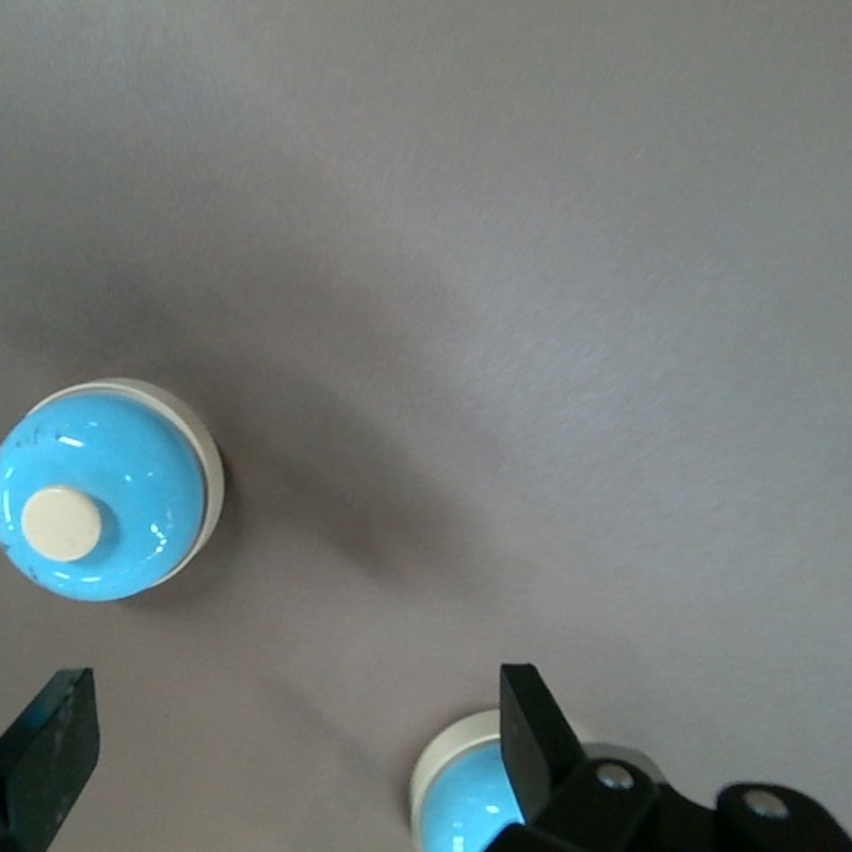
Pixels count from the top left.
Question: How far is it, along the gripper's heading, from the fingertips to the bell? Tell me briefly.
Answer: 1.4 cm.

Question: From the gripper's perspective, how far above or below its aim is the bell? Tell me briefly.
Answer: The bell is 4.2 cm up.

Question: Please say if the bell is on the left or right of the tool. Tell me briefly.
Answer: Left.

